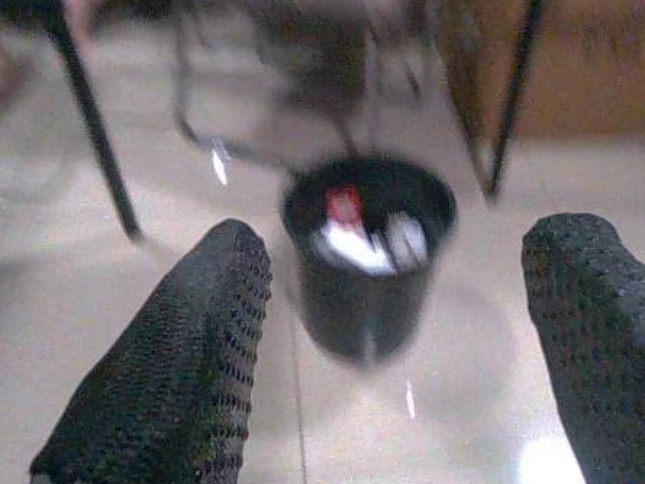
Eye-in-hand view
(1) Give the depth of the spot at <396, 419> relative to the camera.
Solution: ~88.2 centimeters
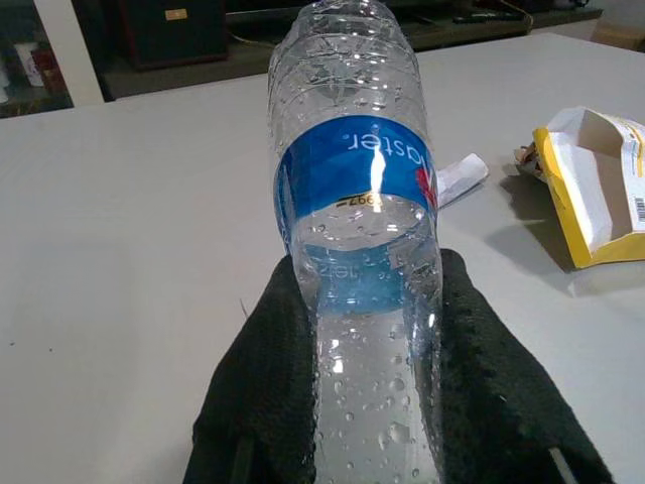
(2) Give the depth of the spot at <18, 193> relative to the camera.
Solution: ~35.9 centimeters
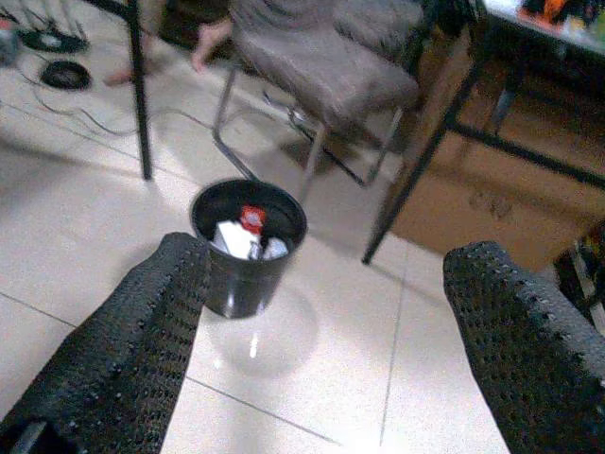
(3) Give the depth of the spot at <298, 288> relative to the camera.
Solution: ~100.1 centimeters
